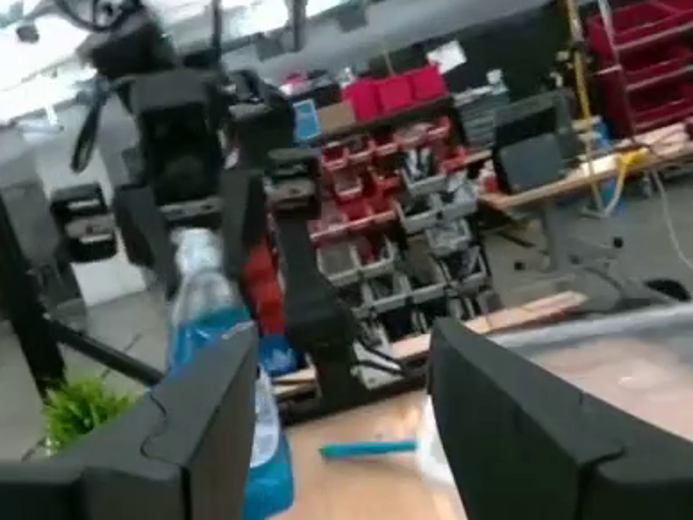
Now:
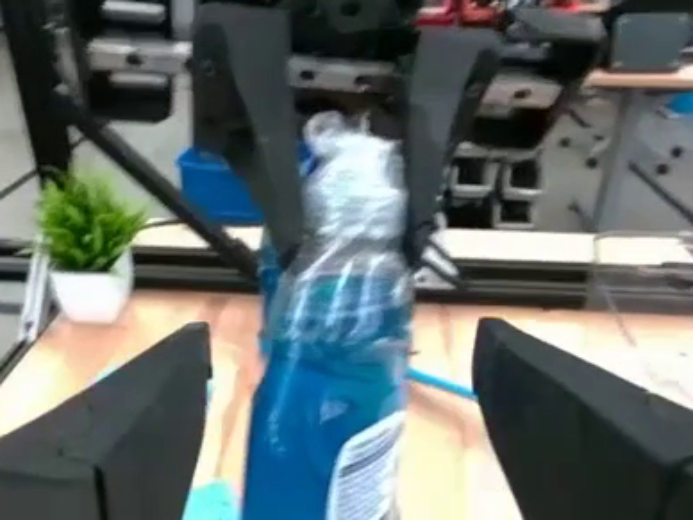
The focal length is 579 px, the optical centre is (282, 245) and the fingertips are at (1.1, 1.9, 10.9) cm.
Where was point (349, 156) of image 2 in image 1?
[187, 239]
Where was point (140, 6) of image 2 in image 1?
[88, 202]
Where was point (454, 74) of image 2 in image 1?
[240, 190]
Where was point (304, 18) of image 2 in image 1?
[165, 187]
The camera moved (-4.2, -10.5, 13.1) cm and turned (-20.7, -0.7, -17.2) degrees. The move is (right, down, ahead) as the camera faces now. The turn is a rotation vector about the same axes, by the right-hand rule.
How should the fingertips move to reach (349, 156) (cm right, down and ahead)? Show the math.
Same point in image 1: (187, 239)
Lens distortion: small
With the camera's turn undone = (187, 239) rotated by (20.7, 0.7, 17.2) degrees = (226, -7)
Disparity in y = -7 - 156 = -163 px
Pixels from centre = -7 - 245 = -252 px
Depth = (focal length * move down - pixels from centre * move ahead) / disparity = (579 * (-10.5) - (-252) * 13.1) / (-163) = (-6079.5 - (-3301.2)) / (-163) = -2778.3 / (-163) = 17.0 cm
Right of the camera = (x - centre x) * depth / focal length = (349 - 282) * 17.0 / 579 = 2.0 cm
Down from the camera = (y - centre y) * depth / focal length = (156 - 245) * 17.0 / 579 = -2.6 cm
Offset = (right, down, depth) - fingertips = (2.0, -2.6, 17.0) - (1.1, 1.9, 10.9) = (0.9, -4.5, 6.1) cm
Between the fingers? no
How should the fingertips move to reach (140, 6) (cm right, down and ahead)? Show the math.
Same point in image 1: (88, 202)
Lens distortion: small
With the camera's turn undone = (88, 202) rotated by (20.7, 0.7, 17.2) degrees = (131, -85)
Disparity in y = -85 - 6 = -91 px
Pixels from centre = -85 - 245 = -330 px
Depth = (focal length * move down - pixels from centre * move ahead) / disparity = (579 * (-10.5) - (-330) * 13.1) / (-91) = (-6079.5 - (-4323)) / (-91) = -1756.5 / (-91) = 19.3 cm
Right of the camera = (x - centre x) * depth / focal length = (140 - 282) * 19.3 / 579 = -4.7 cm
Down from the camera = (y - centre y) * depth / focal length = (6 - 245) * 19.3 / 579 = -8.0 cm
Offset = (right, down, depth) - fingertips = (-4.7, -8.0, 19.3) - (1.1, 1.9, 10.9) = (-5.8, -9.9, 8.4) cm
Between the fingers? no
